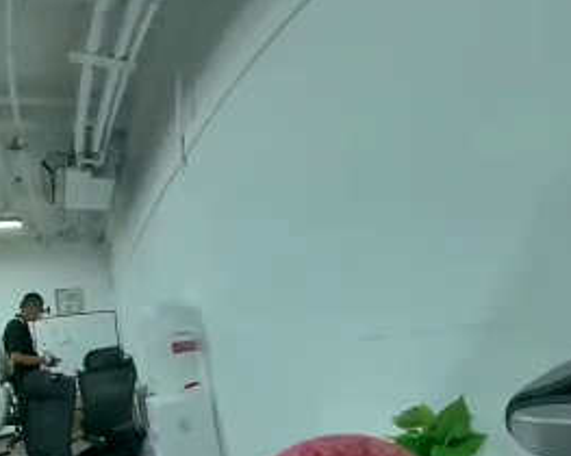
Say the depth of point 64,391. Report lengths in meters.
1.63 meters
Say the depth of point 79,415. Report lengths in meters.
2.13 meters
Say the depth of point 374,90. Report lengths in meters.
0.79 meters
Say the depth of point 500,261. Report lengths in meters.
0.49 meters
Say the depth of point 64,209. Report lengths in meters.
3.60 meters
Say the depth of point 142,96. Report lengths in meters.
2.91 meters
